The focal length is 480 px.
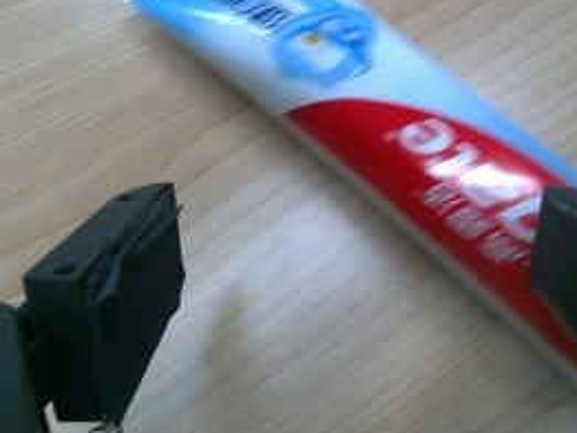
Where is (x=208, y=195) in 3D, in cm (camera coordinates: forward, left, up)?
(14.5, 2.3, 0.6)

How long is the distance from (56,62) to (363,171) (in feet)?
0.369

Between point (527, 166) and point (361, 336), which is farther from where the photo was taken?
point (361, 336)

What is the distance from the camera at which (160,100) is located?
0.521 ft

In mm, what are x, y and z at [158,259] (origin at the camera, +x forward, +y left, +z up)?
(93, 25, -8)

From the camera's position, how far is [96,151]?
0.501 ft

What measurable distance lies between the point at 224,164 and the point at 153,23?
2.44 inches

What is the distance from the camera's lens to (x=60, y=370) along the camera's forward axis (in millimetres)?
72

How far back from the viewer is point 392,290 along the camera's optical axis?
132 mm

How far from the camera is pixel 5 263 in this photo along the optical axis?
0.462 feet

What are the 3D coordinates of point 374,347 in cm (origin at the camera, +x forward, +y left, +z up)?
(12.7, -2.3, -3.5)

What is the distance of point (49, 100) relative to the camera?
16.1cm

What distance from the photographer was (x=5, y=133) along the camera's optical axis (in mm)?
157

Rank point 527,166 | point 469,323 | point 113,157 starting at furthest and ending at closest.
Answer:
point 113,157 > point 469,323 > point 527,166

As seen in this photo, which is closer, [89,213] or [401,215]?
[401,215]

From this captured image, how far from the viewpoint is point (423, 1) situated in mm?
169

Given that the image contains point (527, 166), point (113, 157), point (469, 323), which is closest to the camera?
point (527, 166)

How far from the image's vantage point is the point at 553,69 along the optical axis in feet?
0.510

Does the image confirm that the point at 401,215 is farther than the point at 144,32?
No

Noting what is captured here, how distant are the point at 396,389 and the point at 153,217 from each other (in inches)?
2.98

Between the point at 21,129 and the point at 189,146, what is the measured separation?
0.053 m

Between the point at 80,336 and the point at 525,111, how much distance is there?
0.142 m

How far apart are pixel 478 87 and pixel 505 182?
0.061m
